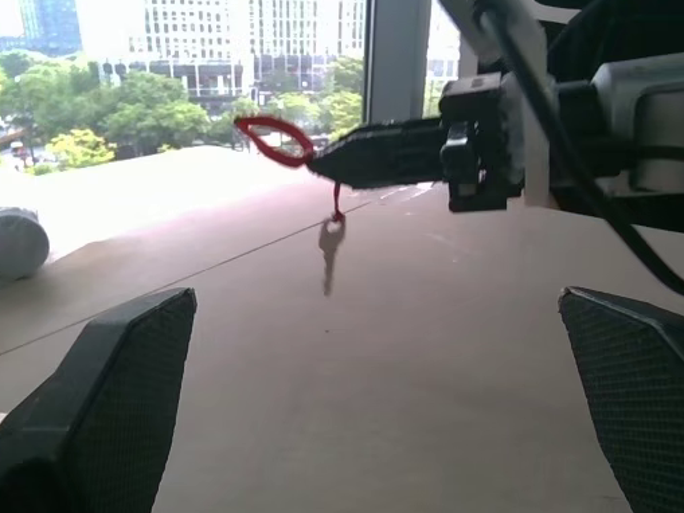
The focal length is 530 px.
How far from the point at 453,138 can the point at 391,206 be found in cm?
39.1

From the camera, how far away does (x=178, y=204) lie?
1.954 ft

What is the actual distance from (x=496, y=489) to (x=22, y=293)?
13.85 inches

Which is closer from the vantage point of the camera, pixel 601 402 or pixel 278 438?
pixel 601 402

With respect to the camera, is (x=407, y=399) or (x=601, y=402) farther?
(x=407, y=399)

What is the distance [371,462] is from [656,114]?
0.19m

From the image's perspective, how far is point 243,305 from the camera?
37.3 centimetres

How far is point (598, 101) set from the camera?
22.6 cm

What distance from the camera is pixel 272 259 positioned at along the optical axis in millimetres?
455

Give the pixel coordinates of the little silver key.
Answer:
(332, 253)

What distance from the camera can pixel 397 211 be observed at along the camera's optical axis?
1.955 ft

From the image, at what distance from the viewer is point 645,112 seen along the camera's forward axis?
8.55 inches

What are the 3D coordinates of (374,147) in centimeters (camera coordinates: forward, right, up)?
(26.3, 1.6, 5.4)

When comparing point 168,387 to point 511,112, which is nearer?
point 168,387

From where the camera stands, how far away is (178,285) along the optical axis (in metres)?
0.40

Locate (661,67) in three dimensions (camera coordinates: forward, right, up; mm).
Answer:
(219, 129, 76)

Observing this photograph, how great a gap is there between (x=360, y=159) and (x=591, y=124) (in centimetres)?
10.4

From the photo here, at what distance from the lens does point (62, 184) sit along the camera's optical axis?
2.104ft
